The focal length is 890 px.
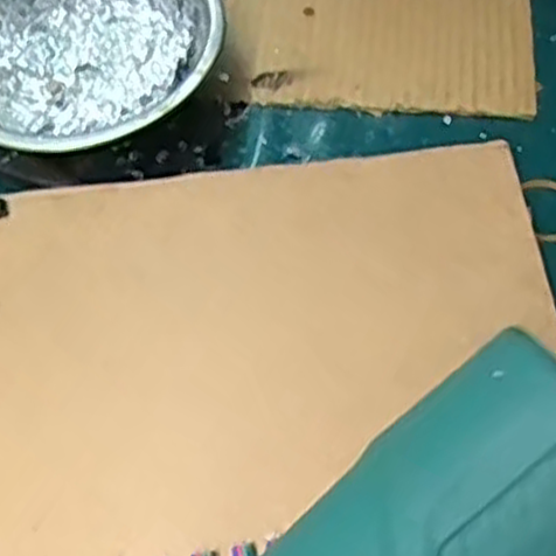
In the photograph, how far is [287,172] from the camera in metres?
0.34

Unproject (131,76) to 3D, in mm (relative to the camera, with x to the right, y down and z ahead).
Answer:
(-68, -93, 410)

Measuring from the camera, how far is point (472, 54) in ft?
1.35

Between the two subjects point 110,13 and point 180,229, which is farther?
point 110,13

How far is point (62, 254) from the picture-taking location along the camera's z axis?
33.4 centimetres

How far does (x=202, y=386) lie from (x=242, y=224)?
0.07 metres

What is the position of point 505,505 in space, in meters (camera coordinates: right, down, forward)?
(0.035, 0.035, 0.136)

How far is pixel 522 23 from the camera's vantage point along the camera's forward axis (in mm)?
428

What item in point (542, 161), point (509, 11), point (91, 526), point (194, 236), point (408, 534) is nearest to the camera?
point (408, 534)

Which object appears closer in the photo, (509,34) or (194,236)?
(194,236)

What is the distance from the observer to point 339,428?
0.29m

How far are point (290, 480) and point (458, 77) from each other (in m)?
0.21

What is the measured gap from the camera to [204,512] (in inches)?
10.90

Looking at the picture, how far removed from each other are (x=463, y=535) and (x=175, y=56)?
0.32 m

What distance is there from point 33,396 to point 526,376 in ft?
0.67

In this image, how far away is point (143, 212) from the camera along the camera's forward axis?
340mm

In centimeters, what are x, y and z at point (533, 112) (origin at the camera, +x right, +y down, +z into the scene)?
(11.8, -7.6, 40.0)

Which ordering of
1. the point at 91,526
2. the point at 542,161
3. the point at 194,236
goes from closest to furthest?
1. the point at 91,526
2. the point at 194,236
3. the point at 542,161

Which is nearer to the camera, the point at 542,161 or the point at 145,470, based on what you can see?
the point at 145,470

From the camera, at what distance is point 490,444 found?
0.456 feet

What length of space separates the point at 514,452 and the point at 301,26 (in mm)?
337

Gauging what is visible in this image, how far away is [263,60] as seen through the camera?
0.43 m

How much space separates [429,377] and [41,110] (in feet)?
0.73
